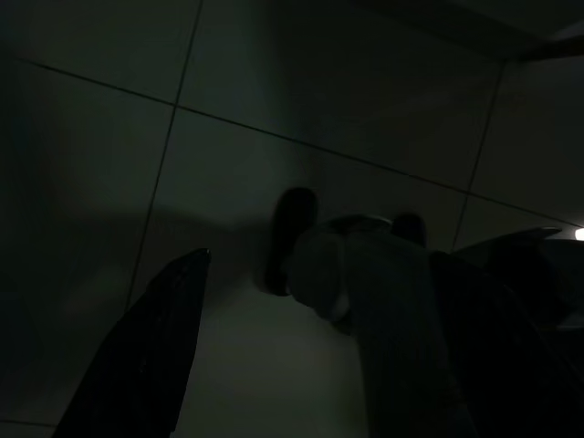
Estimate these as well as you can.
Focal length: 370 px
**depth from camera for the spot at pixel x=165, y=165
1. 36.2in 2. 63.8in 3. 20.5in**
3

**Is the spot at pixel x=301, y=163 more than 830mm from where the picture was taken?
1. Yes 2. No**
2

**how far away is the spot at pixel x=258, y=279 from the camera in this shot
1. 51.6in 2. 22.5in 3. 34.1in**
2

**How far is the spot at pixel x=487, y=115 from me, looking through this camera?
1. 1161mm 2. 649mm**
2

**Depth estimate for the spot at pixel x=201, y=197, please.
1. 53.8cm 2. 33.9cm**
1

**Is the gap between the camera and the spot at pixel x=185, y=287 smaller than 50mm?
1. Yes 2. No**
2

